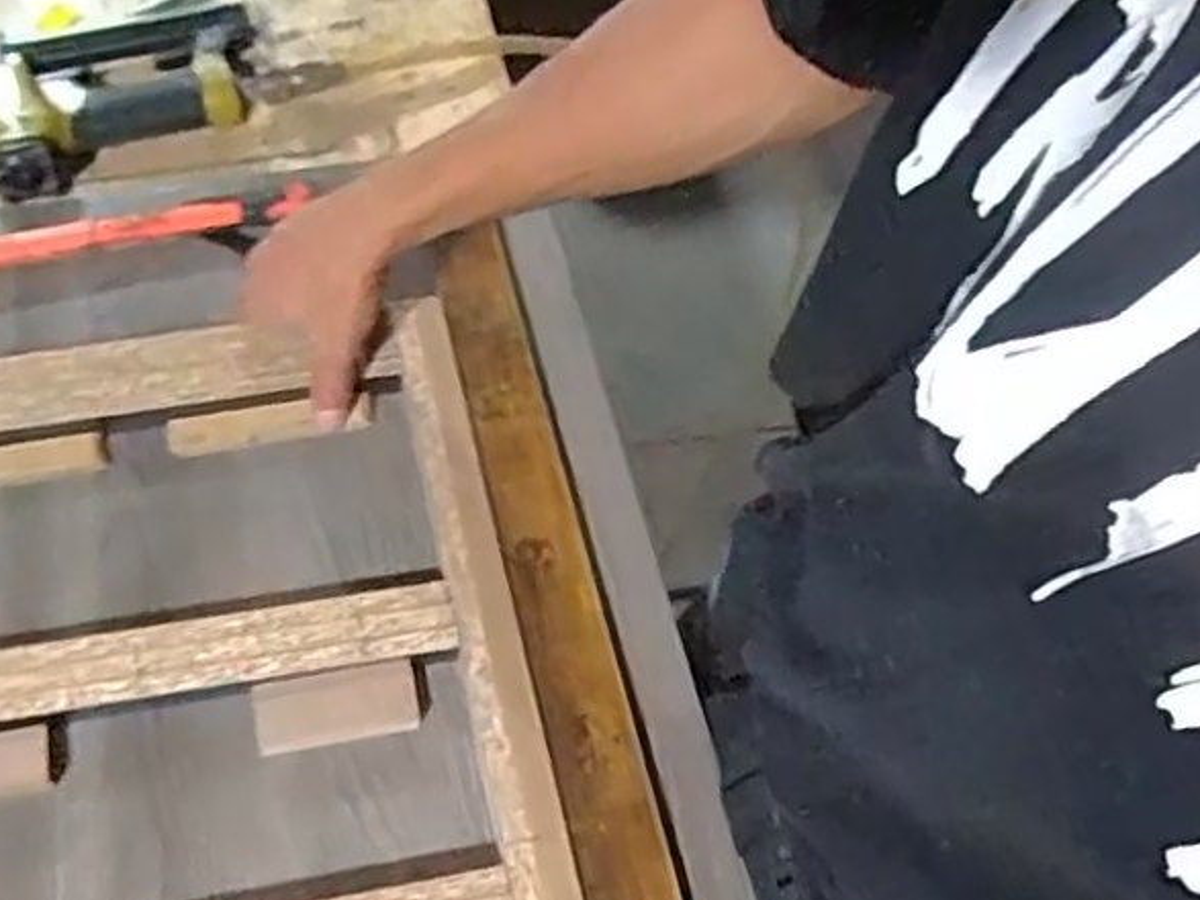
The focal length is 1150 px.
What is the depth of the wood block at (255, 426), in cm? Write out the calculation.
Endpoints: (165, 440), (371, 408)
Actual size ≈ 11.8 cm
Size in pixels = √((371 - 165)² + (440 - 408)²) = 208 px
Depth = focal length · actual size / size in pixels = 1150 · 11.8 / 208 = 65.2 cm
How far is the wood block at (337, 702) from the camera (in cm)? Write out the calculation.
Endpoints: (253, 722), (424, 691)
Actual size ≈ 8.7 cm
Size in pixels = √((424 - 253)² + (722 - 691)²) = 174 px
Depth = focal length · actual size / size in pixels = 1150 · 8.7 / 174 = 57.5 cm
